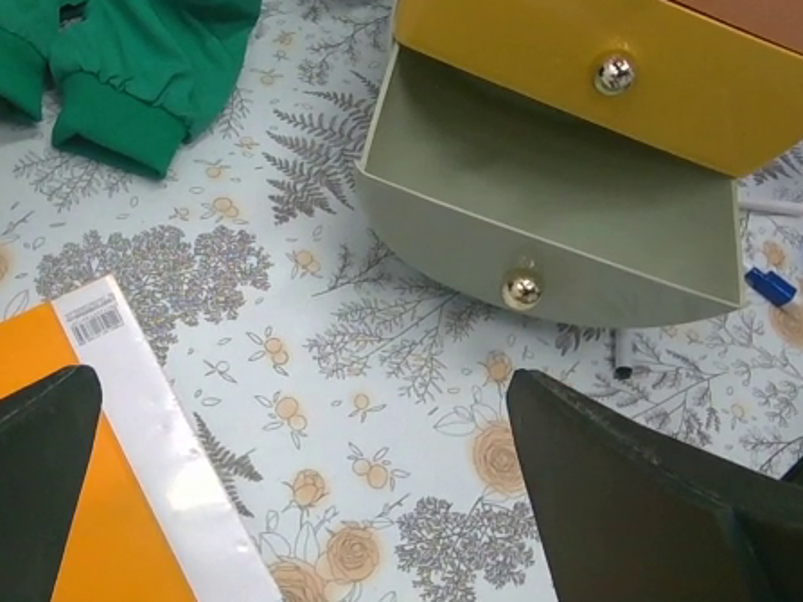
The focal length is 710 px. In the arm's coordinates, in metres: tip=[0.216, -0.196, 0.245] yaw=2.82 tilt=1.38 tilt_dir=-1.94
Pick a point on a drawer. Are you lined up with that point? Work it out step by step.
Drawer: at (493, 4)
Where the gripper would land if lowered vertically: (198, 546)
Gap right in the image ~ 0.114 m
Gap up in the image ~ 0.243 m
Image right, in the arm's axes = (cos(yaw), sin(yaw)) = (cos(2.82), sin(2.82)) = (-0.949, 0.316)
Image up, in the arm's axes = (-sin(yaw), cos(yaw)) = (-0.316, -0.949)
Move = gap right * image right + gap up * image up = 0.114 * (-0.949, 0.316) + 0.243 * (-0.316, -0.949) = (-0.185, -0.195) m
Target = tip + move = (0.216, -0.196) + (-0.185, -0.195) = (0.031, -0.391) m
Length of the move = sqrt((-0.185)**2 + (-0.195)**2) = 0.269 m
Lined up (within 0.02 m)? 0.269 >= 0.02, so no
